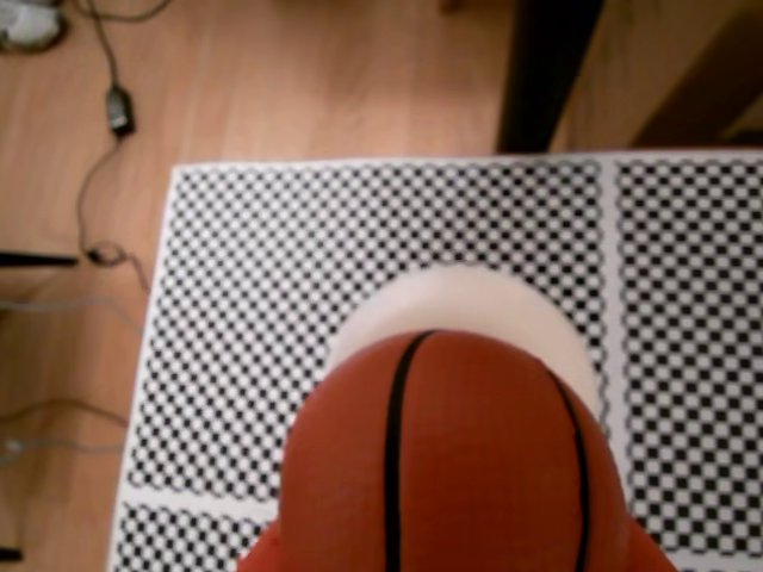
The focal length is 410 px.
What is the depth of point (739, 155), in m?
0.223
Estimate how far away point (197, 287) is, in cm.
26.3
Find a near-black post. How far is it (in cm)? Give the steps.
Position in the image: (541, 73)
Endpoints: (508, 70), (575, 80)
Apparent size = √((575 - 508)² + (80 - 70)²) = 68 px
Physical size ≈ 3.3 cm
Depth = focal length × physical size / apparent size = 410 × 3.3 / 68 = 19.9 cm
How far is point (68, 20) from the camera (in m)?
1.132
